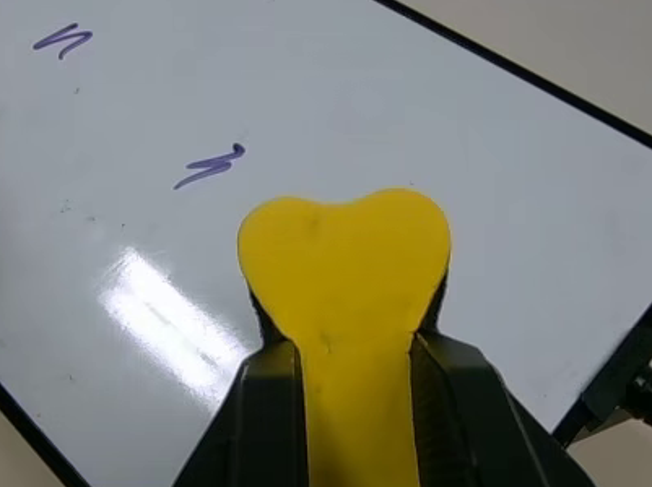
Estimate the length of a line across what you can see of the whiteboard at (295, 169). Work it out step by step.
Real span ~ 19.3 cm
Opposite edges: (27, 413), (443, 35)
Span in pixels = sqrt((443 - 27)**2 + (413 - 35)**2) = 562 px
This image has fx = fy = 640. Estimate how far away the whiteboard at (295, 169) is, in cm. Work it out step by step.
Depth = focal length * real span / span in pixels = 640 * 19.3 / 562 = 22.0 cm
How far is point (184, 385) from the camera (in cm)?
18.3
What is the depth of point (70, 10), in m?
0.260
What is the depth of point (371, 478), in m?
0.097
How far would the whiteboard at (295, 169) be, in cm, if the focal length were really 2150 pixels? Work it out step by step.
Depth = focal length * real span / span in pixels = 2150 * 19.3 / 562 = 73.8 cm
